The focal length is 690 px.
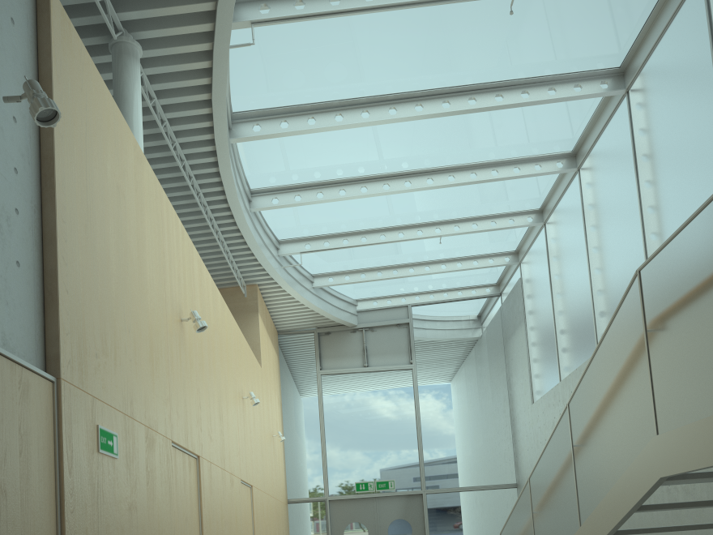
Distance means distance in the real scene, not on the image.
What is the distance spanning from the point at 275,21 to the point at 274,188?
337 centimetres

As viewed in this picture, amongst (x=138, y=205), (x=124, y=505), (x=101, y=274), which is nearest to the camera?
(x=124, y=505)

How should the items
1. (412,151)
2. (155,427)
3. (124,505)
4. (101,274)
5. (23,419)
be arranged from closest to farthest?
(23,419), (124,505), (101,274), (155,427), (412,151)

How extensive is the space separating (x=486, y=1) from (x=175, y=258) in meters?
3.75

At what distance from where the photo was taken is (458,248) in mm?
12885

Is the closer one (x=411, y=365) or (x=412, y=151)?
(x=412, y=151)

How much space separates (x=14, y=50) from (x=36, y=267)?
997 mm

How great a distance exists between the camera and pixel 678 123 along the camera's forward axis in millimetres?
7276

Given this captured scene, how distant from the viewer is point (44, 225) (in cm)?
365

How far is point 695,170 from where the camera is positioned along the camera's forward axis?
6866 millimetres

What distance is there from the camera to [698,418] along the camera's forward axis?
11.2 feet

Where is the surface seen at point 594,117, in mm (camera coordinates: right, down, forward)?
(2956, -1776, 9404)

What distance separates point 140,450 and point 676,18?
21.0ft

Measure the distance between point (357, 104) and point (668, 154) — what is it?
3326 mm

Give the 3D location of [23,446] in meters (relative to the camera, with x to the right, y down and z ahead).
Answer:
(-1.43, 0.74, 2.90)

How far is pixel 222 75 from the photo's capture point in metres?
6.84

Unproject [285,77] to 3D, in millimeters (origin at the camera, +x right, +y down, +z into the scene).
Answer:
(-713, -1829, 7901)

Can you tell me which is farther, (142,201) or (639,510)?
(142,201)

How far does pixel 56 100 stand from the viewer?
3.95m

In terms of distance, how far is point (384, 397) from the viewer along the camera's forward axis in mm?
14103

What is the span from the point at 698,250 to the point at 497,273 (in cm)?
1092

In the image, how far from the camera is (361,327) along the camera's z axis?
577 inches

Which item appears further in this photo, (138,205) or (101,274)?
(138,205)
